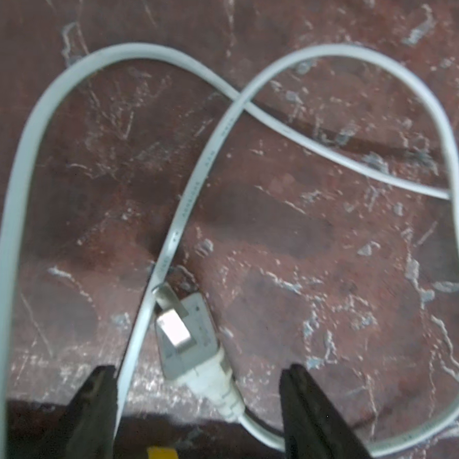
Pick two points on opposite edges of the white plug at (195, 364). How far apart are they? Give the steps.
Physical size ≈ 1.9 cm
Opposite edges: (165, 377), (224, 353)
Size in the image = √((224 − 165)² + (377 − 353)²) = 64 px
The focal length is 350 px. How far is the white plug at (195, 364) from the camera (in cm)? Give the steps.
Depth = focal length × physical size ÷ size in the image = 350 × 1.9 ÷ 64 = 10.4 cm
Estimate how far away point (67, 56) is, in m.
0.111
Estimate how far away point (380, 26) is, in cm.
12.9
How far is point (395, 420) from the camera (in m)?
0.157
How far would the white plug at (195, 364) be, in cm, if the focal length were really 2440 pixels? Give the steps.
Depth = focal length × physical size ÷ size in the image = 2440 × 1.9 ÷ 64 = 72.4 cm
